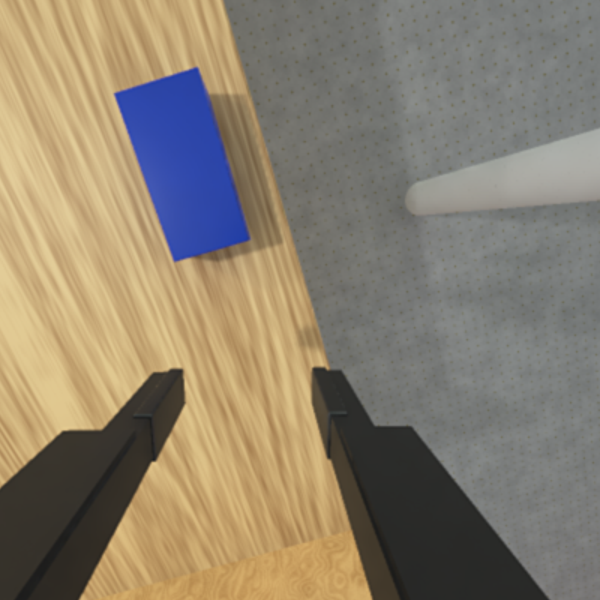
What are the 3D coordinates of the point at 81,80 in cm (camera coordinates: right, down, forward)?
(-16.1, -16.0, 20.4)

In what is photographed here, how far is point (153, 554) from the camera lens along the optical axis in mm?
307

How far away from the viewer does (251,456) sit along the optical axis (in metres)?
0.294

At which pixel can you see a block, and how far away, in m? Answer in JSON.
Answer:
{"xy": [183, 164], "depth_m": 0.191}

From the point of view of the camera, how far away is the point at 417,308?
3.135 feet

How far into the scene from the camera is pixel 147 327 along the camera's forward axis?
0.251 metres

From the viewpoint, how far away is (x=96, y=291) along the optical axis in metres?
0.238

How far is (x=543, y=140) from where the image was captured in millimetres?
888

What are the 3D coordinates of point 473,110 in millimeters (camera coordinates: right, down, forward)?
(443, -496, 845)

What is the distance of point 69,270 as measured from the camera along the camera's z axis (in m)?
0.231

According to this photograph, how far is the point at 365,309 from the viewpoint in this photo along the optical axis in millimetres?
935

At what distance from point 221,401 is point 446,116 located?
92.3cm
